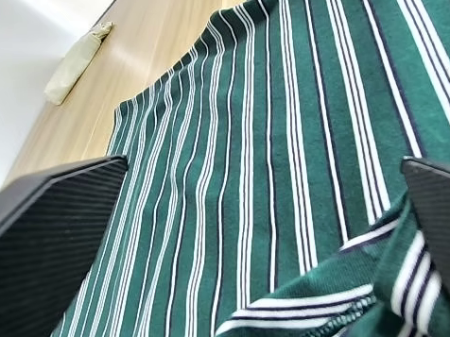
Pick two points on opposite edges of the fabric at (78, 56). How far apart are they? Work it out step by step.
Actual size ~ 20.9 cm
Opposite edges: (49, 100), (102, 23)
Size in pixels = sqrt((102 - 49)**2 + (100 - 23)**2) = 93 px
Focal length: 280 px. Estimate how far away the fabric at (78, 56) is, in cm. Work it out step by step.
Distance from the camera = focal length * actual size / size in pixels = 280 * 20.9 / 93 = 62.9 cm
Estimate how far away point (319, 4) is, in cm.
19.2
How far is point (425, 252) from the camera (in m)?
0.09
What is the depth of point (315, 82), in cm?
16.4
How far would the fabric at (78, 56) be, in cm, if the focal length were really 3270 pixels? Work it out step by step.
Distance from the camera = focal length * actual size / size in pixels = 3270 * 20.9 / 93 = 734.9 cm
